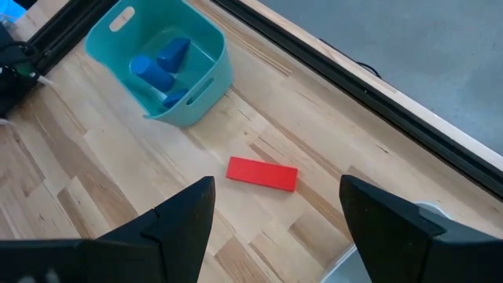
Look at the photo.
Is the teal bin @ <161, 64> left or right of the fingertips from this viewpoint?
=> left
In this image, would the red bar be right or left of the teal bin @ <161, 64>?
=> right
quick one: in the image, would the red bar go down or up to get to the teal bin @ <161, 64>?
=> up
